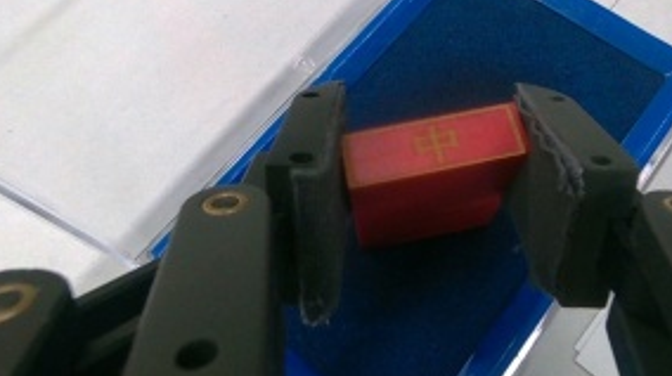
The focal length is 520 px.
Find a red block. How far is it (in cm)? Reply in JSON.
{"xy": [431, 166], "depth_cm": 9.8}
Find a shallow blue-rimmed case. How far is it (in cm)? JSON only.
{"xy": [486, 27], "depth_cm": 14.6}
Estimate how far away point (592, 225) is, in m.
0.082
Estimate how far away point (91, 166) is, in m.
0.151
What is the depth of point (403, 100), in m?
0.139
